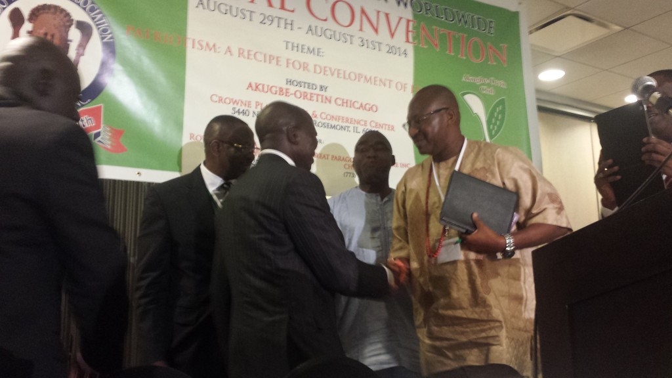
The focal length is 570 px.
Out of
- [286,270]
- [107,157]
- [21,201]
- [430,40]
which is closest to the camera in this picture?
[21,201]

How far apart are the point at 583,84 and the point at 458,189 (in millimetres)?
4658

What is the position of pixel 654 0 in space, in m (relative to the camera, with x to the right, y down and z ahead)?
(2.39, -1.42, 4.29)

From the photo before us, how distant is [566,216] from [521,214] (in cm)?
16

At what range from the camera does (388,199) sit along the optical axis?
293 cm

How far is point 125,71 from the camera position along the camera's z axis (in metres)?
2.56

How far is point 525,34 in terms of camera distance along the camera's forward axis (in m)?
3.79

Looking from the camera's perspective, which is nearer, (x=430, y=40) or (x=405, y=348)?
(x=405, y=348)

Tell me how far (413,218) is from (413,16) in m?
1.56

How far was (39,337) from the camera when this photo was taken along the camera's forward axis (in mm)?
1214

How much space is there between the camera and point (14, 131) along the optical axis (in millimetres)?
1249

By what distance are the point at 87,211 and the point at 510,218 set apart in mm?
1409

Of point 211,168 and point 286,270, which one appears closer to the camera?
point 286,270

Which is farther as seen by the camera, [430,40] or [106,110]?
[430,40]

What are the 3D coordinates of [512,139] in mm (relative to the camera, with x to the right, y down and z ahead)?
(1100, -309, 3566)

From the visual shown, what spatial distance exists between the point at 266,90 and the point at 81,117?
873mm

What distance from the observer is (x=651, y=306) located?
102 centimetres

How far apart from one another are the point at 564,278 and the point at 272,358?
1.08 m

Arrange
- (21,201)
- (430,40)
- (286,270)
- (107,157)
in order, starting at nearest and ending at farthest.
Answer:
(21,201), (286,270), (107,157), (430,40)

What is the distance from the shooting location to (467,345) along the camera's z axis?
2039 millimetres

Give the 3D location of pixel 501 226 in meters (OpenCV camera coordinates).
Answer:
(0.60, 0.13, 2.05)

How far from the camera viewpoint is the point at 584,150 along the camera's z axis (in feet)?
22.3

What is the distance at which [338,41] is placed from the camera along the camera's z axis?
123 inches
